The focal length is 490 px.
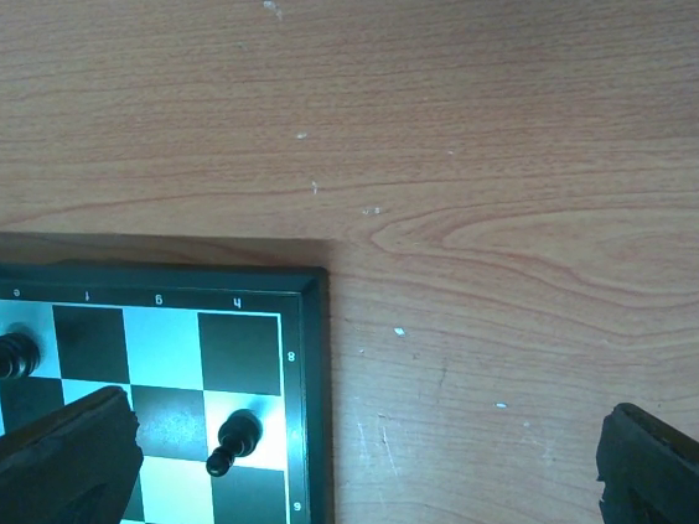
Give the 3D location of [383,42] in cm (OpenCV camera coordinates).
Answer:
(1.2, -7.7, 16.7)

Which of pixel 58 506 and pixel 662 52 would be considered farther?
pixel 662 52

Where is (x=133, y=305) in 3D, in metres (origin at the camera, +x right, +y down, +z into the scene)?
(-0.083, 0.017, 0.189)

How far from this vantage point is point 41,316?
19.9cm

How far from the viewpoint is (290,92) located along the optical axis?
0.177 metres

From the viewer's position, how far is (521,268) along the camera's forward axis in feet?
0.569

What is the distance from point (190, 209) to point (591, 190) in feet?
0.493

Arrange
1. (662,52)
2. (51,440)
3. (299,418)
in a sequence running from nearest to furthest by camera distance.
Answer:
(51,440) → (662,52) → (299,418)

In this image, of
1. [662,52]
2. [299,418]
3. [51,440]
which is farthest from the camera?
[299,418]

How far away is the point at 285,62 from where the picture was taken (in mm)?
175

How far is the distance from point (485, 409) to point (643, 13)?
148 mm

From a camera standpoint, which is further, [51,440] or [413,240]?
[413,240]

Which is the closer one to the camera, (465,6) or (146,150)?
(465,6)

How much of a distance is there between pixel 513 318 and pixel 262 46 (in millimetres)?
136

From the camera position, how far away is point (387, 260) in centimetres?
18.3

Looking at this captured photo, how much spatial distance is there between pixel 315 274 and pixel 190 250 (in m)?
0.056

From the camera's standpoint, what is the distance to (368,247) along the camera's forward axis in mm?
183

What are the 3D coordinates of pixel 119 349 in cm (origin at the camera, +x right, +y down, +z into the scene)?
(-9.1, 3.5, 19.5)

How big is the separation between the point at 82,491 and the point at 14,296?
15.2 cm

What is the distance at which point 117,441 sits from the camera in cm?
8.8

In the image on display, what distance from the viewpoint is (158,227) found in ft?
0.653

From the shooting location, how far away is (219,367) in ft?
0.615

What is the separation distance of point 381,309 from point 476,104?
0.082 metres
